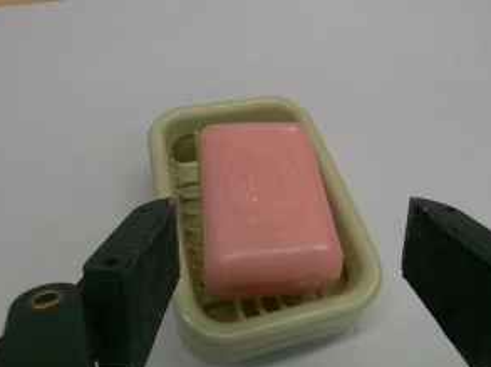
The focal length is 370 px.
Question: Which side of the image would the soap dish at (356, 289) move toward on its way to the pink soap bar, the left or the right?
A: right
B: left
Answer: B

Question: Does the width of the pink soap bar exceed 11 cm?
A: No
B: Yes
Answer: A

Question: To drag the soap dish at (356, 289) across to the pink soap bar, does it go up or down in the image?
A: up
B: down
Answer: A

